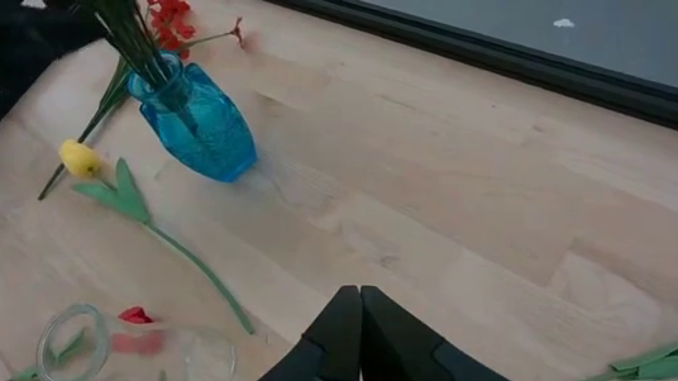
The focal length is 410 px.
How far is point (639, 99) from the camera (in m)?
0.312
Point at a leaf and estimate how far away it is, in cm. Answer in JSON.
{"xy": [132, 196], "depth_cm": 43.4}
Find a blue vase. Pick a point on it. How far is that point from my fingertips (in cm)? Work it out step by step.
Where the fingertips would meet: at (362, 300), depth ≈ 10.9 cm
Blue vase: at (192, 115), depth ≈ 32.7 cm
Forward = object depth - fingertip depth = 32.7 - 10.9 = 21.8 cm
Right of the fingertips ≈ -11.5 cm
Down from the fingertips ≈ -11.1 cm
Distance = sqrt(forward^2 + right^2 + down^2) = sqrt(21.8^2 + (-11.5)^2 + (-11.1)^2) = 27.0 cm
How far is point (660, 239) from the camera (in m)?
0.287
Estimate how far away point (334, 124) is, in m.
0.401
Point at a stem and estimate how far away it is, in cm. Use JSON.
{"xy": [153, 228], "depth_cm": 41.6}
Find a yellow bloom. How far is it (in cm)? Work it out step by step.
Location: (77, 156)
Edges: (71, 174), (86, 145)
Apparent size = sqrt((86 - 71)^2 + (174 - 145)^2) = 33 px
Actual size ≈ 3.5 cm
Depth = focal length * actual size / apparent size = 410 * 3.5 / 33 = 43.5 cm
